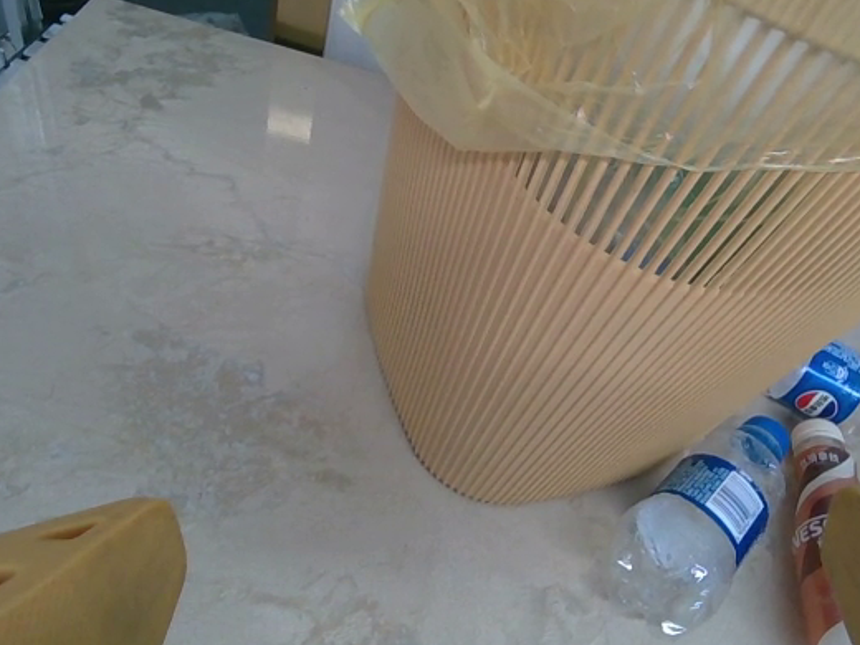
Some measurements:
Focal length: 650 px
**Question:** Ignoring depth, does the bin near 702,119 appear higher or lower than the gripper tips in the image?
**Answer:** Higher

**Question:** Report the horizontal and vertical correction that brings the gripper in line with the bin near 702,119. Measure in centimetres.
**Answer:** Right: 5.0 centimeters, then up: 3.9 centimeters

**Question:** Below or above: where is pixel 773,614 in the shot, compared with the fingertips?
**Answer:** Below

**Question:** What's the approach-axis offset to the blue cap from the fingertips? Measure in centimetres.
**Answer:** About 24.9 centimeters

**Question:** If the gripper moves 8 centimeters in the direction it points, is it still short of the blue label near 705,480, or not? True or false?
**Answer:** True

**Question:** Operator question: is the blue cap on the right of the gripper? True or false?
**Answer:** True

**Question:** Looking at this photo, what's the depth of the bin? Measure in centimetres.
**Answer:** About 15.8 centimeters

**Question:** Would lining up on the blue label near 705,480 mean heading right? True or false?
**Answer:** True

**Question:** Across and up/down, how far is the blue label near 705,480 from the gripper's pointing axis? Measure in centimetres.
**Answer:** Right: 11.1 centimeters, then down: 17.0 centimeters

